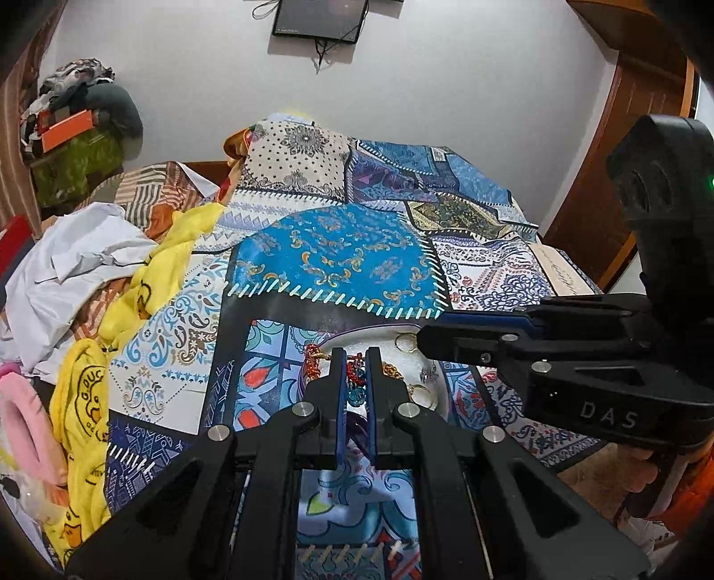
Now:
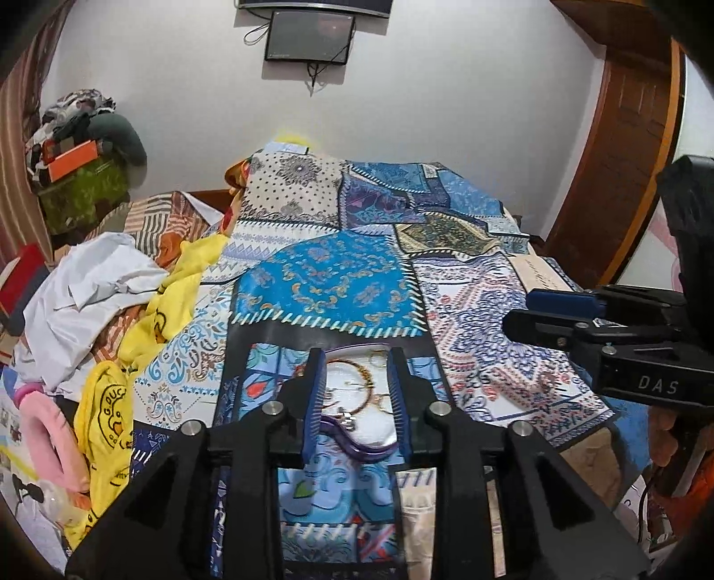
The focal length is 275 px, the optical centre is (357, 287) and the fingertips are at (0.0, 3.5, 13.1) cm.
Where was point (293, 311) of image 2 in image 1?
[302, 283]
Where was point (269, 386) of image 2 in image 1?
[272, 373]
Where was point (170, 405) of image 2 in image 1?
[151, 393]
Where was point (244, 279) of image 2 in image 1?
[244, 245]
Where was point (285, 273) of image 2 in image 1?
[293, 240]
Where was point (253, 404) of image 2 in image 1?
[253, 396]
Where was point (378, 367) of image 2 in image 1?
[406, 353]
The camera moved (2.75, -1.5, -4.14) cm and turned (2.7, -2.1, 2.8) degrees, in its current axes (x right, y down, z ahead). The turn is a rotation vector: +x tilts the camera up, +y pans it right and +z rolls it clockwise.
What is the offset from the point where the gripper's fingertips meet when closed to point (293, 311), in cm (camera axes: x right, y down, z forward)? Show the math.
Same point in image 1: (302, 283)
Lens distortion: small
Corrected for the turn = (302, 283) rotated by (-2.7, 2.1, -2.8) degrees = (313, 298)
Shift in x = 313 - 293 = 20 px
Pixels from centre = 313 - 357 = -44 px
Depth = (focal length * move right - pixels from centre * move ahead) / shift = (275 * 2.75 - (-44) * (-4.14)) / 20 = (756.25 - 182.16) / 20 = 574.09 / 20 = 28.7 cm
Right of the camera ~ -6.9 cm
Down from the camera ~ 2.5 cm
Offset = (right, down, depth) - fingertips = (-6.9, 2.5, 28.7) - (0.0, 3.5, 13.1) = (-6.9, -1.0, 15.6) cm
Is that point where the fingertips would close? no
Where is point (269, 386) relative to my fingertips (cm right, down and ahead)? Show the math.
Same point in image 1: (272, 373)
Lens distortion: too large to triangulate
Depth ~ 22.3 cm
Right of the camera ~ -7.8 cm
Down from the camera ~ 8.7 cm
Offset = (right, down, depth) - fingertips = (-7.8, 8.7, 22.3) - (0.0, 3.5, 13.1) = (-7.8, 5.2, 9.2) cm
Is that point where the fingertips would close? no
